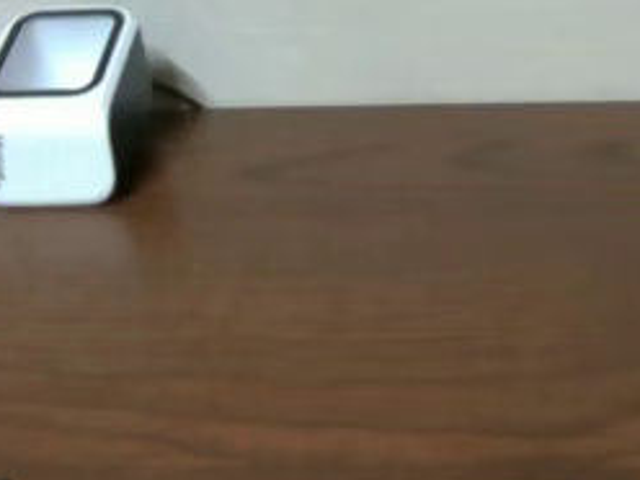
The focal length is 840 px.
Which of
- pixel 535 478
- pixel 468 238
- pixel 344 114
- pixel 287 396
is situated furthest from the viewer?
pixel 344 114

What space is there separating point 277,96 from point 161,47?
3.47 inches

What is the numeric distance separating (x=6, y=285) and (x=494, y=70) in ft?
1.134

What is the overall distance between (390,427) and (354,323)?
0.235 ft

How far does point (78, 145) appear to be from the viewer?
497 millimetres

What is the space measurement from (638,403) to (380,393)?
0.350ft

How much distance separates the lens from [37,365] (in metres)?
0.396

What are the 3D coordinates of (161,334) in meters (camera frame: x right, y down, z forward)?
(-0.072, 0.044, 0.405)

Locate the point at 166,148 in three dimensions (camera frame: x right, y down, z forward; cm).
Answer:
(-10.0, -6.1, 57.9)

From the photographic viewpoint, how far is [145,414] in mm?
359

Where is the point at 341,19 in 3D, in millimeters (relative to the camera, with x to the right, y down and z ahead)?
(17, -154, 586)

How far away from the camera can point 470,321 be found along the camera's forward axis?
38.8 centimetres

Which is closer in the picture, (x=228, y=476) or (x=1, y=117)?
(x=228, y=476)

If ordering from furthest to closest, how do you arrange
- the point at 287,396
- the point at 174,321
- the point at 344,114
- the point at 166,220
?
the point at 344,114 > the point at 166,220 > the point at 174,321 > the point at 287,396

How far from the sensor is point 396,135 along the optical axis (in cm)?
56.9

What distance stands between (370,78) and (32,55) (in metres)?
0.222

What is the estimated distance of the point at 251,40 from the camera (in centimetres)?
60.3

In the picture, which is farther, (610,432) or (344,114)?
(344,114)

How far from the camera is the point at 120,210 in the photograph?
513mm

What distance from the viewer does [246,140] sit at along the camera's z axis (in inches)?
22.86

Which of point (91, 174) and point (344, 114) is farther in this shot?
point (344, 114)

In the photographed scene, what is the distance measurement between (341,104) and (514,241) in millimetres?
222

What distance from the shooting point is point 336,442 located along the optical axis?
1.089 ft
